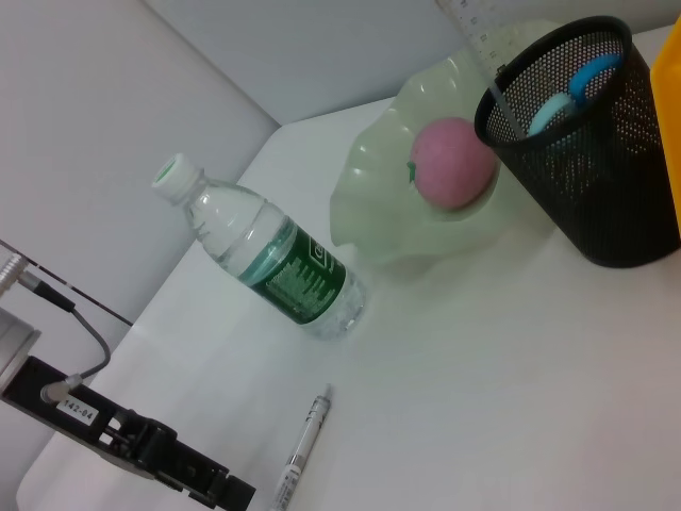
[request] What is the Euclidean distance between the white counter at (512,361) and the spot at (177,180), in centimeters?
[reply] 24.0 centimetres.
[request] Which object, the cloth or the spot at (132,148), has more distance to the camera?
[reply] No cloth in view, so I can't say.
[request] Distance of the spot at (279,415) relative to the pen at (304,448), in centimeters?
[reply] 6.1 centimetres.
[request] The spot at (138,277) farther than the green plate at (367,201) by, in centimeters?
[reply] 35.8 centimetres.
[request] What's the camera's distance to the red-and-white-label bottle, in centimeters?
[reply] There isn't a red-and-white-label bottle in this view.
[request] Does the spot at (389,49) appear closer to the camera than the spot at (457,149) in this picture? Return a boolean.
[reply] False
